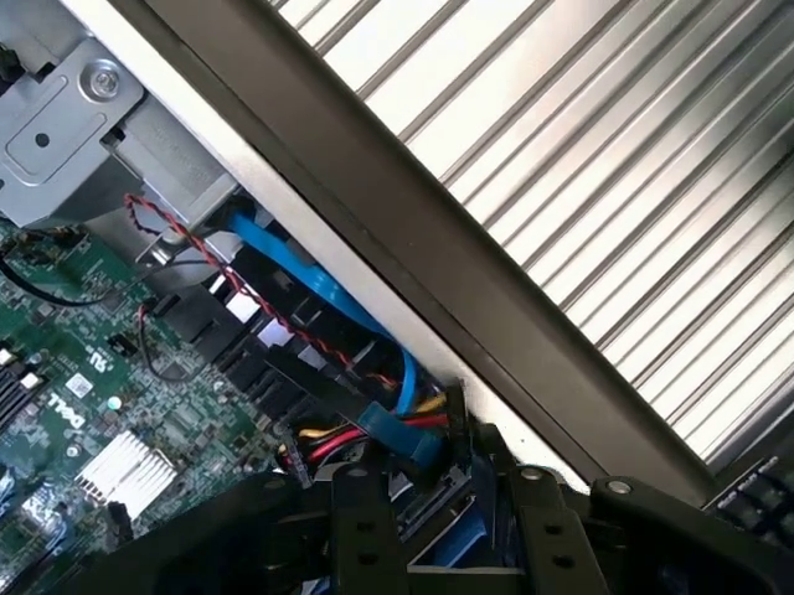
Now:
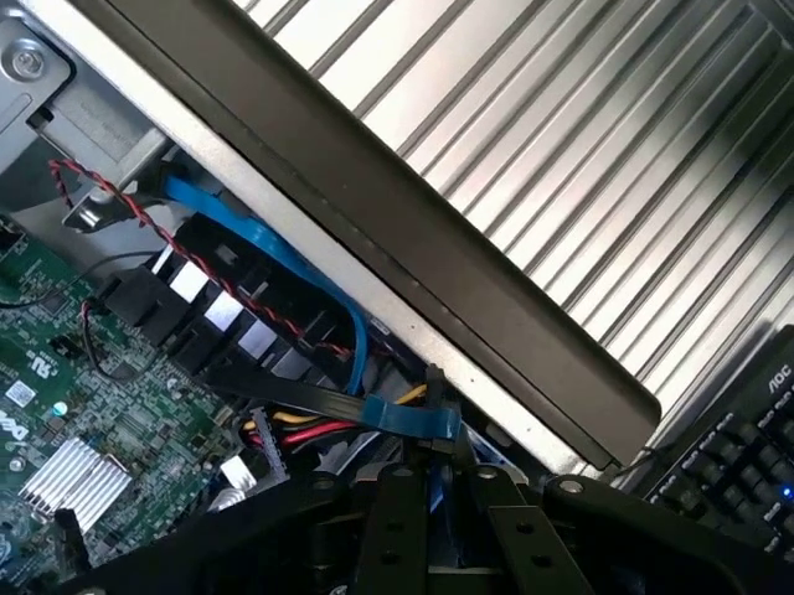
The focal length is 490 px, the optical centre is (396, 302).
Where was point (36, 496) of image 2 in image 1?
[90, 482]
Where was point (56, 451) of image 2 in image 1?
[109, 442]
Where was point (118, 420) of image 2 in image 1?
[166, 417]
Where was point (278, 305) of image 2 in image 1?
[329, 335]
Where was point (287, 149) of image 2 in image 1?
[355, 203]
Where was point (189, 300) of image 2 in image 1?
[243, 321]
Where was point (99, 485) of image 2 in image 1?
[147, 477]
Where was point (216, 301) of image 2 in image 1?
[269, 325]
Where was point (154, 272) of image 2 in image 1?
[211, 291]
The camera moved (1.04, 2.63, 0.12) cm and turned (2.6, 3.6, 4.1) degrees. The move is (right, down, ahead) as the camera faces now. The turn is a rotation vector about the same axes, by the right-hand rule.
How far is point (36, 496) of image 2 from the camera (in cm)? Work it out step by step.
Same point in image 1: (90, 482)
Lens distortion: small
With the camera's turn undone = (90, 482) rotated by (-2.6, -3.6, -4.1) degrees = (54, 540)
Parallax in y = 540 - 496 = 44 px
Pixels from centre = 540 - 302 = 238 px
Depth = (focal length * move down - pixels from centre * move ahead) / parallax = (490 * 2.63 - 238 * 0.12) / 44 = (1288.7 - 28.56) / 44 = 1260.14 / 44 = 28.6 cm
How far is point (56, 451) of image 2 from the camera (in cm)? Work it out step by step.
Same point in image 1: (109, 442)
Lens distortion: small
With the camera's turn undone = (109, 442) rotated by (-2.6, -3.6, -4.1) degrees = (73, 495)
Parallax in y = 495 - 451 = 44 px
Pixels from centre = 495 - 302 = 193 px
Depth = (focal length * move down - pixels from centre * move ahead) / parallax = (490 * 2.63 - 193 * 0.12) / 44 = (1288.7 - 23.16) / 44 = 1265.54 / 44 = 28.8 cm
